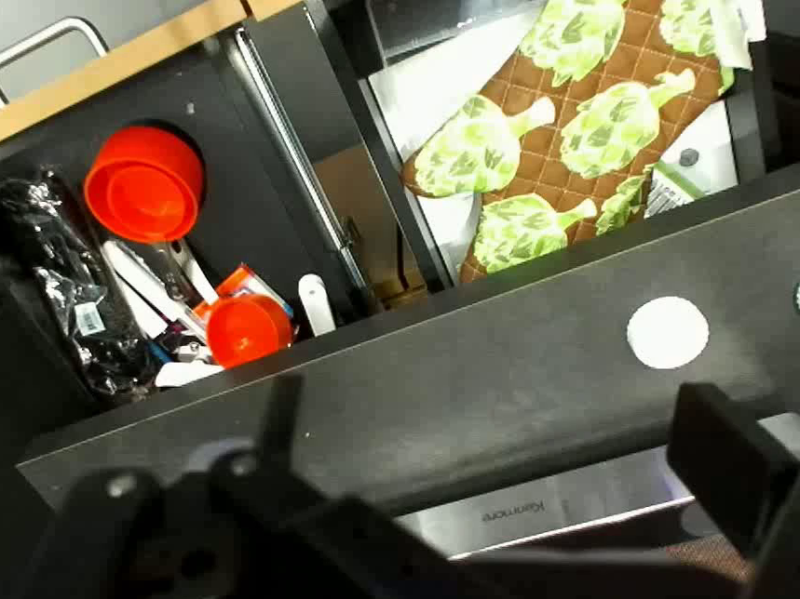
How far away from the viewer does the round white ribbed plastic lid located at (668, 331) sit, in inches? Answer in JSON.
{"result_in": 20}
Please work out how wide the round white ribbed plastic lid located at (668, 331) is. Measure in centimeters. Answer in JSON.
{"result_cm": 5}
